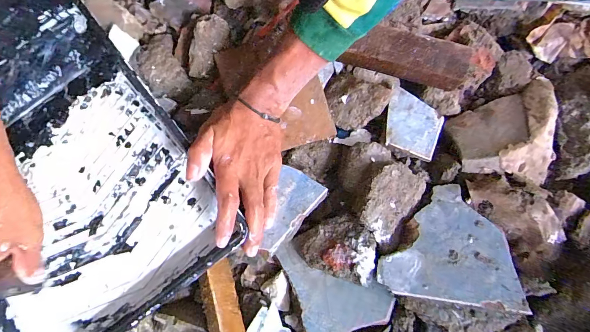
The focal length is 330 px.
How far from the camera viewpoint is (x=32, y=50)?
40.9cm

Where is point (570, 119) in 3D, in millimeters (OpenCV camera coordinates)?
(317, -54, 380)

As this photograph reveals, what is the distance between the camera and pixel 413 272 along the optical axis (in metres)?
0.340

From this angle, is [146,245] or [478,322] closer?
[478,322]

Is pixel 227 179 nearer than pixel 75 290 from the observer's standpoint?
Yes

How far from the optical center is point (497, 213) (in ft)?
1.185

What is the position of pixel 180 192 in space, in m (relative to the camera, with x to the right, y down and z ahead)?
(-0.128, 0.030, 0.370)

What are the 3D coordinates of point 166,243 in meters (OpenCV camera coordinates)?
(-0.143, 0.086, 0.367)

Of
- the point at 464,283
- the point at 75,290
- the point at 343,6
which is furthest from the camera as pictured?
the point at 75,290

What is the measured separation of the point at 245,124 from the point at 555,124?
1.119 feet

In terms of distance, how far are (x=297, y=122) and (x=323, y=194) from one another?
0.325 feet

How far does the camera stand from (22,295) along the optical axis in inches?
14.44

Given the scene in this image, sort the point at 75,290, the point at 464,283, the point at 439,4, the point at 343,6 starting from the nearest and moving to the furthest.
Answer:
1. the point at 343,6
2. the point at 464,283
3. the point at 75,290
4. the point at 439,4

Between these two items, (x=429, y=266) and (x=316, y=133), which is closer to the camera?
(x=429, y=266)

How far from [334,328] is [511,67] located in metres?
0.382

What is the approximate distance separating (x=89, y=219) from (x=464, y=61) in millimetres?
461

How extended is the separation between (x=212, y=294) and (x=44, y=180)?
23.1 cm

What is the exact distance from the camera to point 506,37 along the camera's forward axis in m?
0.417

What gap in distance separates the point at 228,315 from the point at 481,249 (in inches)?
10.71

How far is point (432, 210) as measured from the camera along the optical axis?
0.363m

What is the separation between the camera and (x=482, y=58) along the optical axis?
403mm

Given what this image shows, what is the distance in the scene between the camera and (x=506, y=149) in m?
0.354

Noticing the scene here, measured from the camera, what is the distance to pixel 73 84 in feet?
1.324
